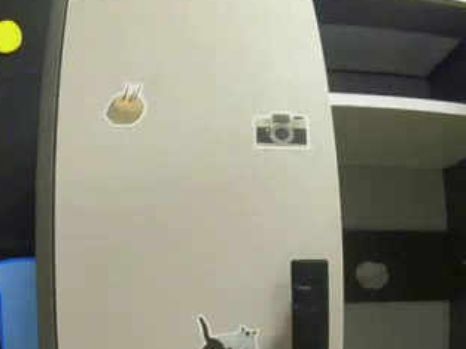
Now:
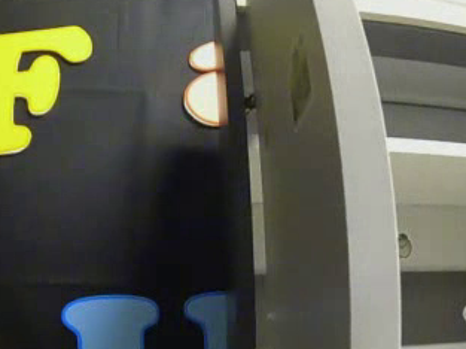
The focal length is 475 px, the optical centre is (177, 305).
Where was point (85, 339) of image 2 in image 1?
[5, 298]
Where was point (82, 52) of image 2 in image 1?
[12, 44]
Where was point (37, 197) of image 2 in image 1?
out of view
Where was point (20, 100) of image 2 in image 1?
out of view
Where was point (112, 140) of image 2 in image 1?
[32, 121]
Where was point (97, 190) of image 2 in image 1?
[17, 165]
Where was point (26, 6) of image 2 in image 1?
out of view
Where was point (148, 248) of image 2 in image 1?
hidden
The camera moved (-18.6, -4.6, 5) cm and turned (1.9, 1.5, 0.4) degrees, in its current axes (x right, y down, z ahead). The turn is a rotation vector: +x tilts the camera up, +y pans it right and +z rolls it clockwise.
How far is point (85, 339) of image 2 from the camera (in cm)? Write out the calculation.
Same point in image 1: (5, 298)
Lens distortion: too large to triangulate
Depth ~ 76.5 cm
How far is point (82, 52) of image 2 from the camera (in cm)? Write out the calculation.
Same point in image 1: (12, 44)
Lens distortion: too large to triangulate
Depth ~ 76.6 cm
